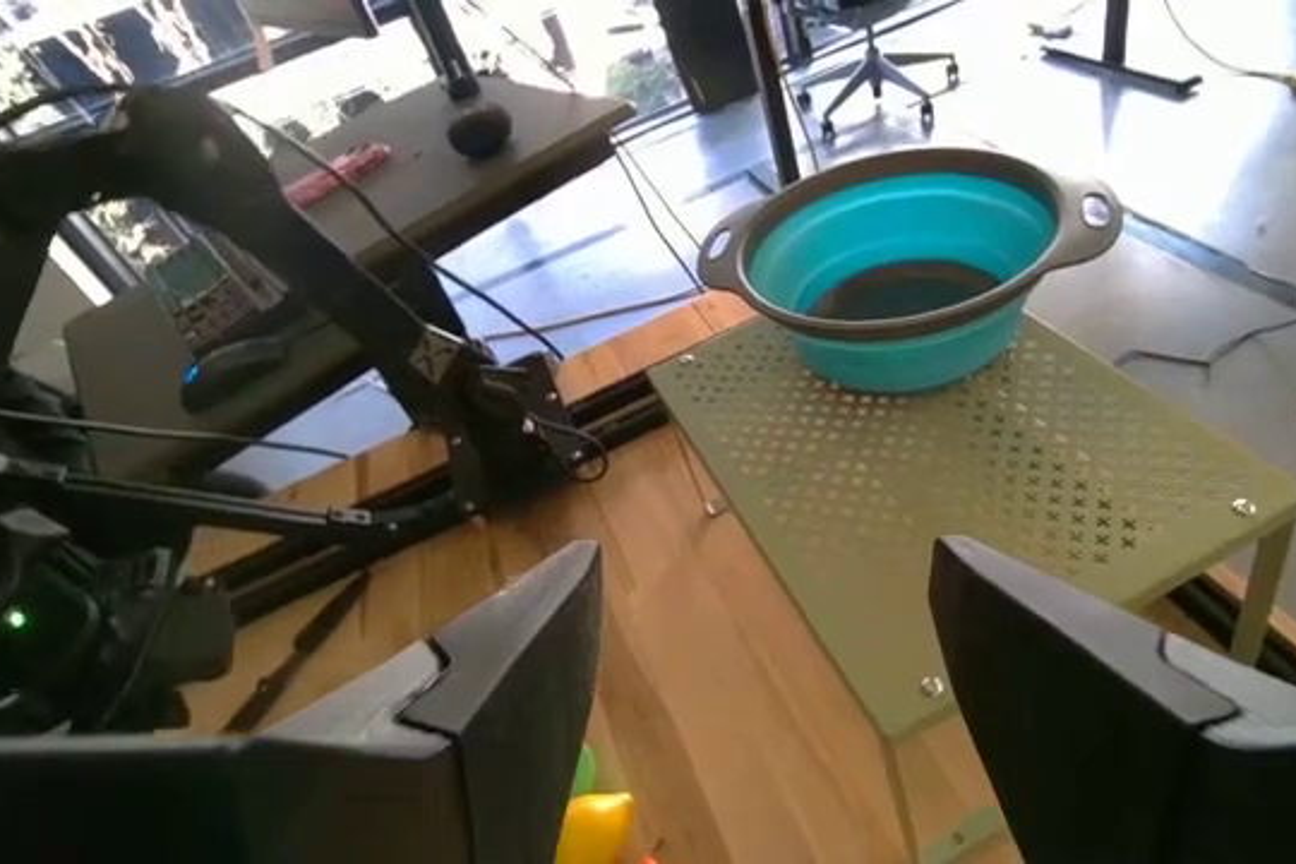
**Toward the stand near 1114,68 in the image: is the blue bowl near 891,255 moved up or down?
(A) down
(B) up**
B

**Looking at this image, is the blue bowl near 891,255 narrow enough for a gripper whose fingers open to 0.46 m?
(A) No
(B) Yes**
B

**To reach where the blue bowl near 891,255 sits, must the stand near 1114,68 move closer to the camera or farther from the camera?
(A) farther
(B) closer**
B

**Looking at this image, is the blue bowl near 891,255 placed to the right or the left of the stand near 1114,68?
(A) left
(B) right**
A

